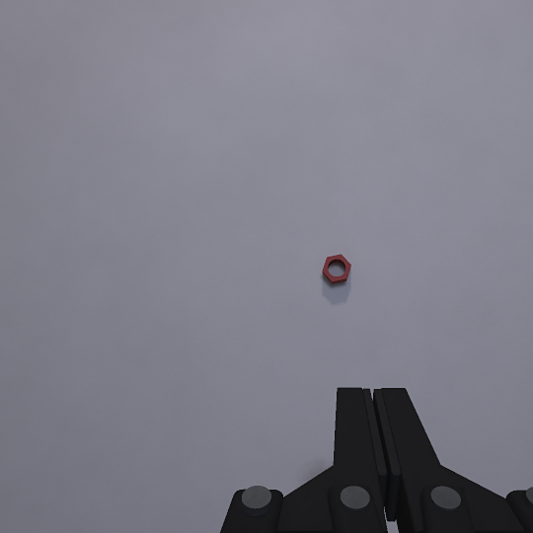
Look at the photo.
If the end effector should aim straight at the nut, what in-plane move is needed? 0.002 m left; 0.004 m up
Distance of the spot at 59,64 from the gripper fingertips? 0.201 m
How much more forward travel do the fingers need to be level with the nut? 0.086 m
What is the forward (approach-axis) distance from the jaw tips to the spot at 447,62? 0.135 m
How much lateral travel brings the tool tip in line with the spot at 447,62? 0.046 m right
